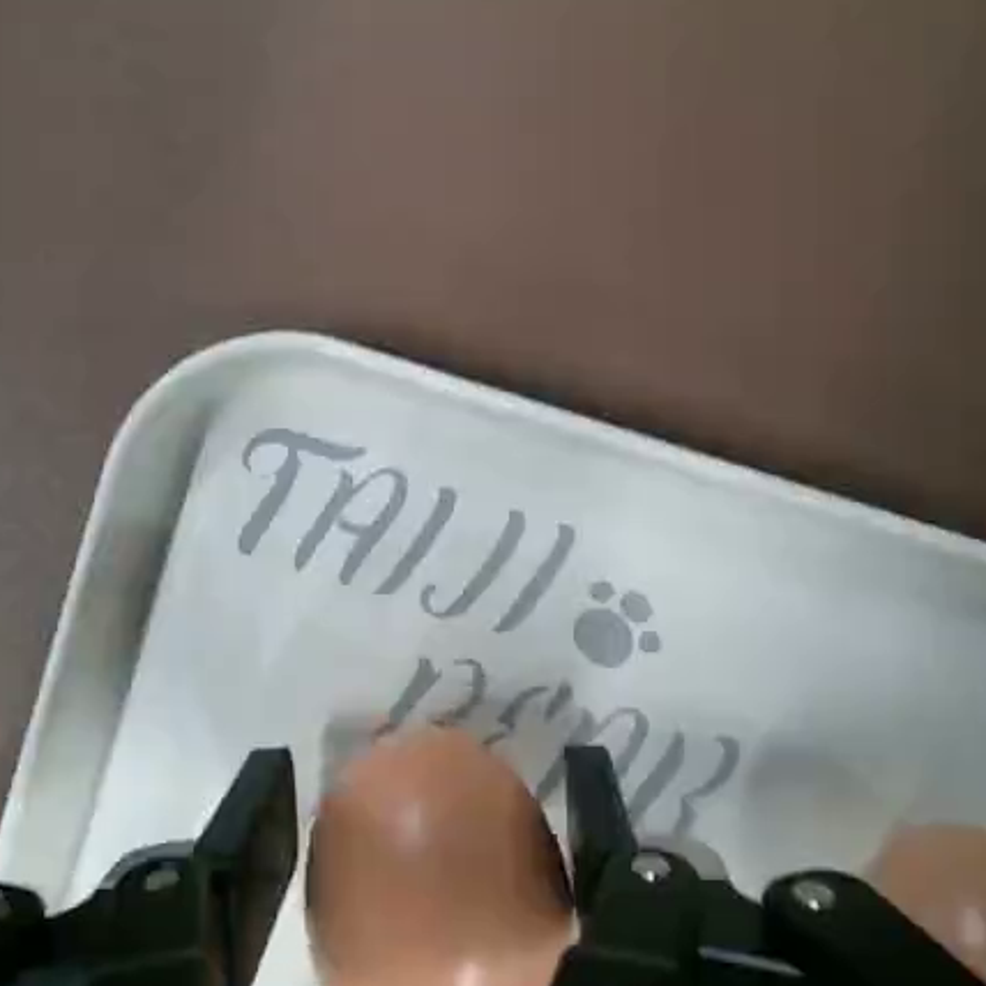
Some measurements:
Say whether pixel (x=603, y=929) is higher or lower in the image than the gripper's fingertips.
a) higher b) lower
b) lower
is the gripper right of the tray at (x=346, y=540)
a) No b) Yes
b) Yes
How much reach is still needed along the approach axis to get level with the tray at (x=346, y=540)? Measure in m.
0.016 m
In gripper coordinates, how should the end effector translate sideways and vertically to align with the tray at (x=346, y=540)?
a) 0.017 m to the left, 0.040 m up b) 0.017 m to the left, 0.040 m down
a) 0.017 m to the left, 0.040 m up
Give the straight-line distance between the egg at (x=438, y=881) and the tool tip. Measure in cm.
2.9 cm
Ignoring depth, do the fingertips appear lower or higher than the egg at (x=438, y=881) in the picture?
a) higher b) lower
a) higher
